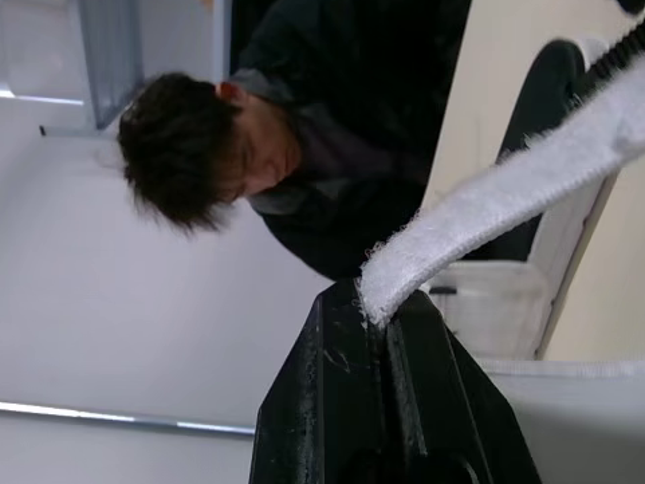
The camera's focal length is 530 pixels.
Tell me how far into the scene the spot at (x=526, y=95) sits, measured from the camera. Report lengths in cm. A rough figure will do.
About 32cm
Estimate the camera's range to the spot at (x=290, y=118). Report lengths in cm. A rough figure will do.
About 89cm
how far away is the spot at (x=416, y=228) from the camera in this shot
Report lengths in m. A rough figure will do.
About 0.08m
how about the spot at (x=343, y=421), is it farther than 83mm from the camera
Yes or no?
No
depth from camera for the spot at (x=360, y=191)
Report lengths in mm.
About 915mm
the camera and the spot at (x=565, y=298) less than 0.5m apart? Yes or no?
Yes
